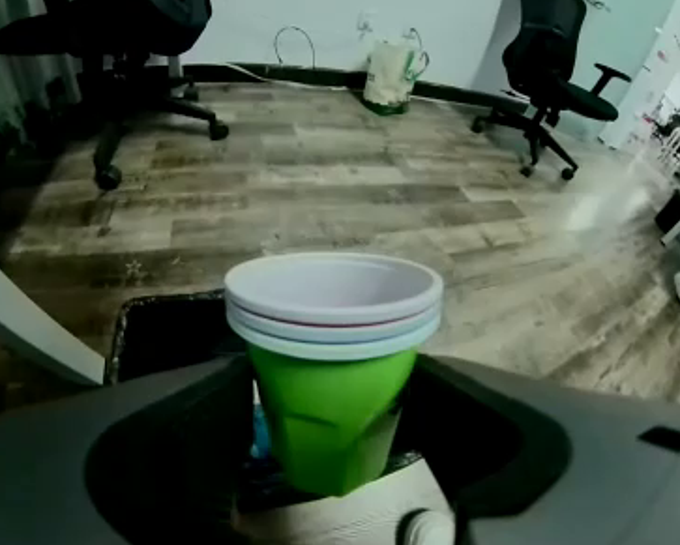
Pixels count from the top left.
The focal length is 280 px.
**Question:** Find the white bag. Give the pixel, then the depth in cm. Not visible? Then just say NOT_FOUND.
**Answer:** (392,77), 105 cm

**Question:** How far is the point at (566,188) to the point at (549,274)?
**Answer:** Approx. 78 cm

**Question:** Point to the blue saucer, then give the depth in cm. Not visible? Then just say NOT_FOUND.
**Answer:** NOT_FOUND

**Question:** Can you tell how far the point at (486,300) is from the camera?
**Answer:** Approx. 70 cm

